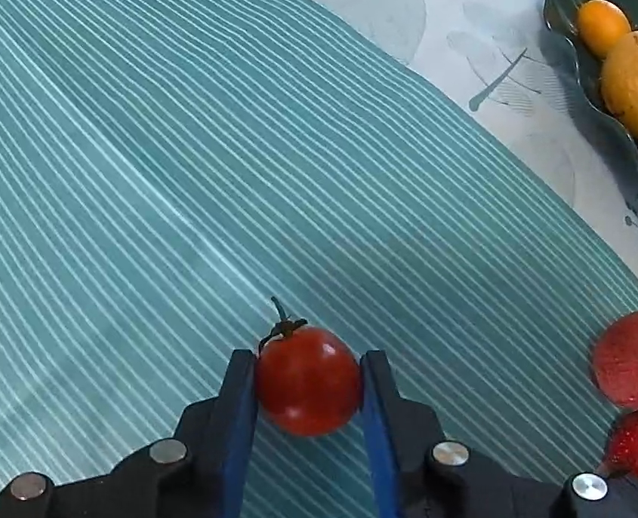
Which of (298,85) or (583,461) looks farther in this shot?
(298,85)

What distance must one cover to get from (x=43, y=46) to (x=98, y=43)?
0.088 feet

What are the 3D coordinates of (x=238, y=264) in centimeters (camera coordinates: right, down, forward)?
(-2.4, 0.2, 13.9)

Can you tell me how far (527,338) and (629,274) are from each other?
2.55 inches

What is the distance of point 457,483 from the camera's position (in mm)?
71

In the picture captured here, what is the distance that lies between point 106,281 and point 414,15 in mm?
178

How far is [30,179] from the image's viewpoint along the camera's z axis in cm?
13.9

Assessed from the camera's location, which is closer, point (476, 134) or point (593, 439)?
point (593, 439)

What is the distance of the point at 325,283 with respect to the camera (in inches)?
5.58

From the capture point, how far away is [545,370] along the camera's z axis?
0.14 meters

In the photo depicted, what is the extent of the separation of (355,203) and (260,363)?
66mm

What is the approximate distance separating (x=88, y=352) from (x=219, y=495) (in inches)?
2.88

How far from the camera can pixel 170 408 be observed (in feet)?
0.40

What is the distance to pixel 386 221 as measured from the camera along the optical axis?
153 mm

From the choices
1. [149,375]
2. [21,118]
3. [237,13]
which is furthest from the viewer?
[237,13]

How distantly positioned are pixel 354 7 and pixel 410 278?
13.1 centimetres

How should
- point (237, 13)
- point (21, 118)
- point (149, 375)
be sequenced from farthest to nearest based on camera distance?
point (237, 13)
point (21, 118)
point (149, 375)

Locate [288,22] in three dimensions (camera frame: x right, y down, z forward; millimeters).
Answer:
(-12, -101, 180)

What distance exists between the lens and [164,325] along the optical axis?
129 millimetres

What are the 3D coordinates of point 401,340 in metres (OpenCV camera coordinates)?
(0.025, 0.025, 0.139)

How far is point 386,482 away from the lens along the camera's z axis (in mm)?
79

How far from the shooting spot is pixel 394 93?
17.4 cm

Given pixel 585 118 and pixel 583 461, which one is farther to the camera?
pixel 585 118
